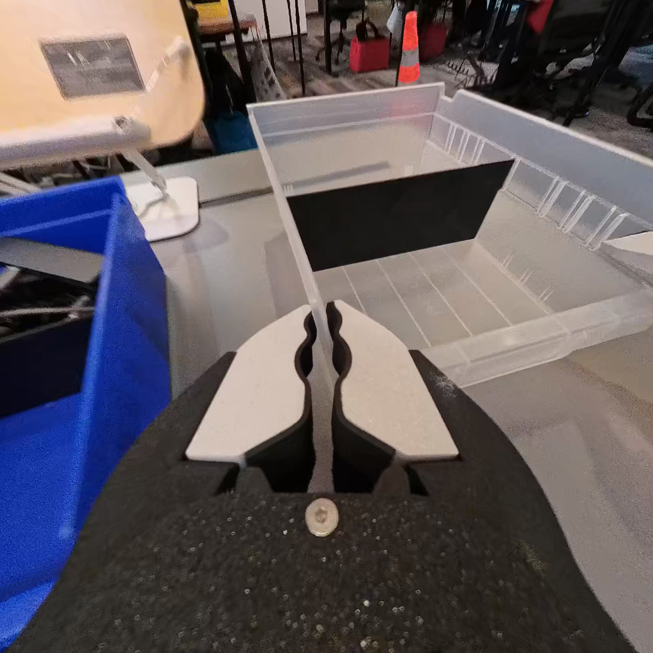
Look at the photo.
Can you estimate how far the surface at [556, 115] is from the grey table seen at [219, 282]? Say it as you would aloud.
three hundred twenty centimetres
Tell me the distance between the camera and the grey table seen at [219, 282]. Say it as you would aloud.
thirty-one centimetres
Identify the one closer to the camera: the surface at [90, 237] or the surface at [525, 642].
the surface at [525, 642]
The surface at [556, 115] is how far from the camera? Say it as you would aloud.
two hundred twenty-one centimetres
Give me the depth of the surface at [591, 111]. Say it as you would aloud.
two hundred twenty-seven centimetres
Give an estimate of the distance between the surface at [429, 1] and the surface at [525, 642]. Say it as you would aloud.
five hundred twenty-three centimetres
How long would a straight line from the surface at [113, 41] to the surface at [37, 181] be? Say it as you would aloud.
two hundred sixty-five centimetres
What is the distance between the camera and the surface at [113, 41]? Say it as you would aloud.
twenty-four centimetres
